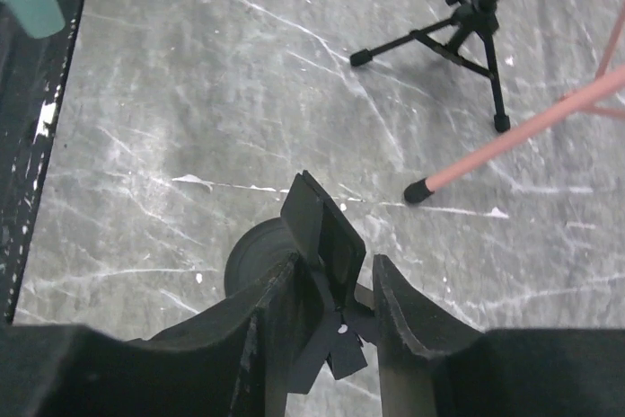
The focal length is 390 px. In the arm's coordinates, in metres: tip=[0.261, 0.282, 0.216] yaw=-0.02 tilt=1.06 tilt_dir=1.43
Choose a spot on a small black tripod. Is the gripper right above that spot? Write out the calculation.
Small black tripod: pixel (484, 22)
Where the gripper would land: (297, 275)
Gap right in the picture ≈ 0.152 m
Gap up in the picture ≈ 0.218 m
Picture right, in the arm's axes = (cos(yaw), sin(yaw)) = (cos(-0.02), sin(-0.02)) = (1.000, -0.020)
Picture up, in the arm's axes = (-sin(yaw), cos(yaw)) = (0.020, 1.000)
Move = gap right * picture right + gap up * picture up = 0.152 * (1.000, -0.020) + 0.218 * (0.020, 1.000) = (0.156, 0.215) m
Target = tip + move = (0.261, 0.282) + (0.156, 0.215) = (0.417, 0.497) m
Length of the move = sqrt(0.156^2 + 0.215^2) = 0.266 m
Lined up (within 0.02 m)? 0.266 >= 0.02, so no
